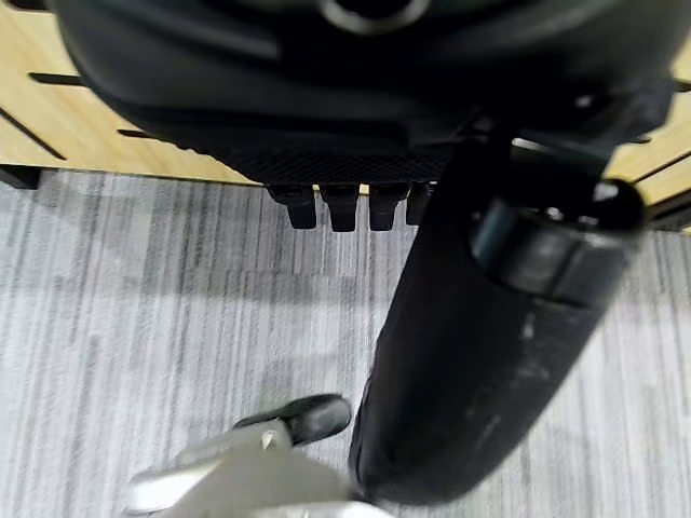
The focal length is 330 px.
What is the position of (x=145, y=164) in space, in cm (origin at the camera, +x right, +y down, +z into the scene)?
(-35.6, -18.1, 53.6)

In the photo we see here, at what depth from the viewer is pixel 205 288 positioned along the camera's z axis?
2.001 ft

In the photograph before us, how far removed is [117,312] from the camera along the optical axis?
58.7 cm

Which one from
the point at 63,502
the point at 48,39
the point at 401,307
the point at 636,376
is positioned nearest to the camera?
the point at 401,307

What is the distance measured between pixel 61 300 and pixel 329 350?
48.8cm

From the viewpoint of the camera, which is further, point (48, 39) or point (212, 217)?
point (212, 217)

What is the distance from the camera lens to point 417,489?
0.07m

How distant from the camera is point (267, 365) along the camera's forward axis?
0.60 m

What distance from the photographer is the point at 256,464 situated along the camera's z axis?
10.2cm

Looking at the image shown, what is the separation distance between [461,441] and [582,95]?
6.0 centimetres

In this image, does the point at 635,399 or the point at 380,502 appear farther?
the point at 635,399

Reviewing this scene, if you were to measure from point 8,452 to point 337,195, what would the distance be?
769 mm

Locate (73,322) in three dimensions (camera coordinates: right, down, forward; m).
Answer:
(-0.510, 0.083, 0.577)

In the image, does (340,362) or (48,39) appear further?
(340,362)

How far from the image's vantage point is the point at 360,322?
0.63m

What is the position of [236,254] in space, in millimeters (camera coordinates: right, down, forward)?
(-241, -40, 628)

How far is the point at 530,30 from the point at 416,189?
0.09 m

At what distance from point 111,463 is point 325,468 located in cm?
65.4

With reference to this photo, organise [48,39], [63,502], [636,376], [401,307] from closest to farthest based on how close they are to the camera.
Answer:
[401,307]
[48,39]
[63,502]
[636,376]

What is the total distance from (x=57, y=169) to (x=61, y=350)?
34.4 centimetres

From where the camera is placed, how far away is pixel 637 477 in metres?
0.65

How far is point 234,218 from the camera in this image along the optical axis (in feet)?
2.10

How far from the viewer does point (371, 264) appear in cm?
65.6
